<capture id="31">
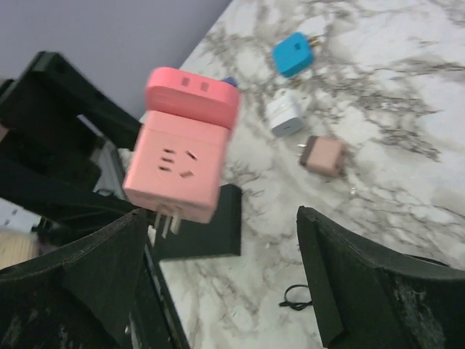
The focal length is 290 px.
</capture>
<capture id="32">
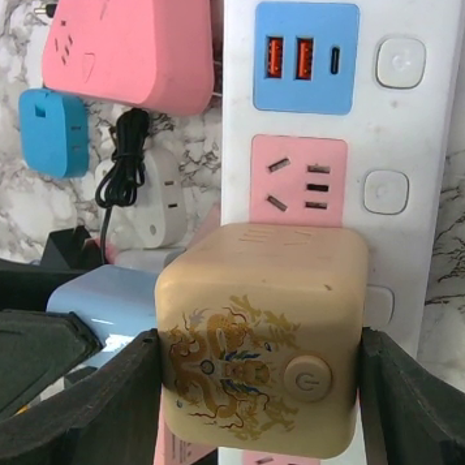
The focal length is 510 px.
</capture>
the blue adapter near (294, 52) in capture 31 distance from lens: 43.5 cm
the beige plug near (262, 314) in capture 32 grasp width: 5.4 cm
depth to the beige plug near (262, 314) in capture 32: 13.3 cm
